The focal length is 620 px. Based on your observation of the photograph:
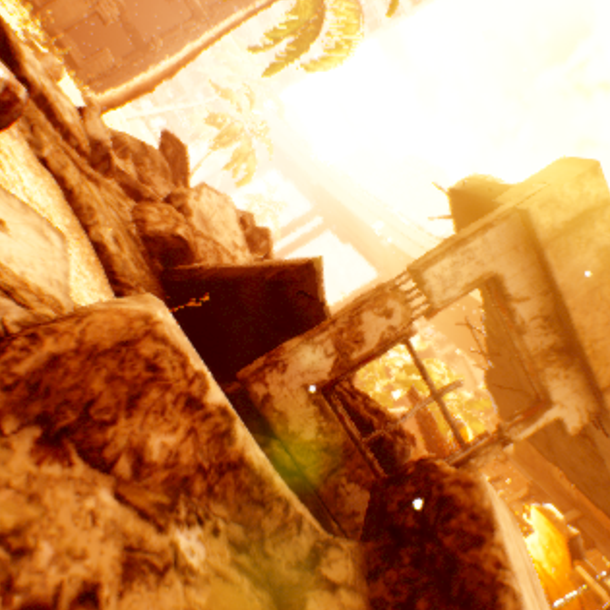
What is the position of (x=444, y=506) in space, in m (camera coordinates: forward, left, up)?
(3.69, -0.83, -1.20)

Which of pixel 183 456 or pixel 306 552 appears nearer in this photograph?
pixel 183 456

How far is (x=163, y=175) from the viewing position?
541 inches

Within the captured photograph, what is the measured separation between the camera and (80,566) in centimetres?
250

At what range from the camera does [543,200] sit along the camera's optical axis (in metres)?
4.47

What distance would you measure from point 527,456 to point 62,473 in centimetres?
2229

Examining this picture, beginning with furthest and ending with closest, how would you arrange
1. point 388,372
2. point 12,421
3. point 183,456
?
point 388,372
point 183,456
point 12,421

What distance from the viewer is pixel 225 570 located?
3.10 meters

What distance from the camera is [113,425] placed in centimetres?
288

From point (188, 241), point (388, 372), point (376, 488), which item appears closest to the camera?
point (376, 488)

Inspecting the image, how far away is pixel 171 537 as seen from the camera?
115 inches

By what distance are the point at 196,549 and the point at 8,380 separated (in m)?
1.19

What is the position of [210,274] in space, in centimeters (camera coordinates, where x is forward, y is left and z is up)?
(726, 110, 36)

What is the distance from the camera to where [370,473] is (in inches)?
196

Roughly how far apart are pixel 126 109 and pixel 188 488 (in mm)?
62821

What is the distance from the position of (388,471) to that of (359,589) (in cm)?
219

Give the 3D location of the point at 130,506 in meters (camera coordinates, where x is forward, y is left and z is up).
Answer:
(2.84, 0.79, -0.91)

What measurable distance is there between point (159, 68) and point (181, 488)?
53.3 ft

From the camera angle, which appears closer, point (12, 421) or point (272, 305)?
point (12, 421)

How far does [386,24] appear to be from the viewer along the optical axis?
7156 cm

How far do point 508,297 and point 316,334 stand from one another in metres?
1.54

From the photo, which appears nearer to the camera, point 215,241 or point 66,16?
point 215,241

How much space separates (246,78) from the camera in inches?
2090
